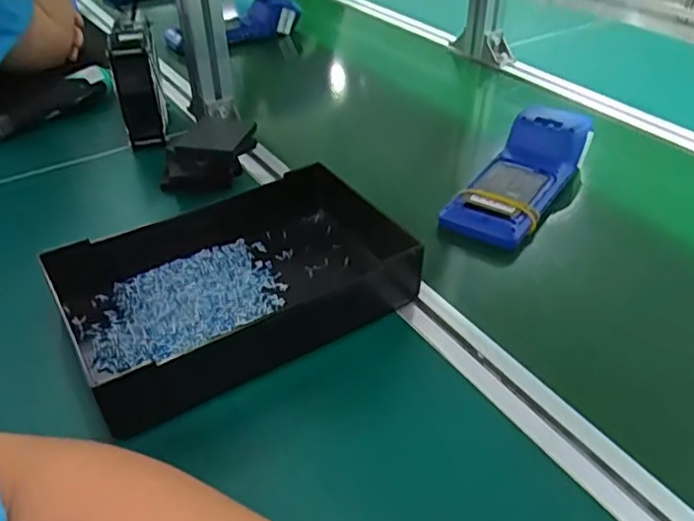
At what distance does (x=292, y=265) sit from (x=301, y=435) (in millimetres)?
164

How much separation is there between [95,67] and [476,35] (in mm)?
555

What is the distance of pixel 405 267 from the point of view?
0.475 meters

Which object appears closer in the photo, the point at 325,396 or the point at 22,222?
the point at 325,396

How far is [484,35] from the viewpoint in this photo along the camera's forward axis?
0.947 metres

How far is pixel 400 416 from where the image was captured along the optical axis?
429 millimetres

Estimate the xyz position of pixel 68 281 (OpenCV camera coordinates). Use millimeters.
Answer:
(-237, 18, 526)

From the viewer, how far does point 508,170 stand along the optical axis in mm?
643

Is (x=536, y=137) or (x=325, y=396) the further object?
(x=536, y=137)

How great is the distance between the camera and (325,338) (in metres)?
0.465

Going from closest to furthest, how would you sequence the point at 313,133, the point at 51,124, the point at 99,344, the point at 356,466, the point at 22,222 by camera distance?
the point at 356,466, the point at 99,344, the point at 22,222, the point at 51,124, the point at 313,133

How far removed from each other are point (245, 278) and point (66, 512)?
271 mm

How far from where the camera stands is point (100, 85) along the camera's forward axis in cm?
82.8

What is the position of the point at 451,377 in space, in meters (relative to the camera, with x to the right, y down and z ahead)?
(0.074, 0.083, 0.439)

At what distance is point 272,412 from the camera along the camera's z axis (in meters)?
0.420

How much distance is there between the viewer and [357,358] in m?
0.456

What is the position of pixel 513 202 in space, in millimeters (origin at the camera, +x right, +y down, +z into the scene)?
(161, -56, 598)

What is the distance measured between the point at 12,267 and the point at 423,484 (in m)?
0.518

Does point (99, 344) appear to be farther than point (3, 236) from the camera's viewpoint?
No

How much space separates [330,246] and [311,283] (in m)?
0.049

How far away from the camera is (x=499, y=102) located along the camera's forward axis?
1018 mm

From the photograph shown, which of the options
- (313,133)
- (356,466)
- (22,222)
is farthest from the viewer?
(313,133)

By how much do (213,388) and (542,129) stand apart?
0.449 m
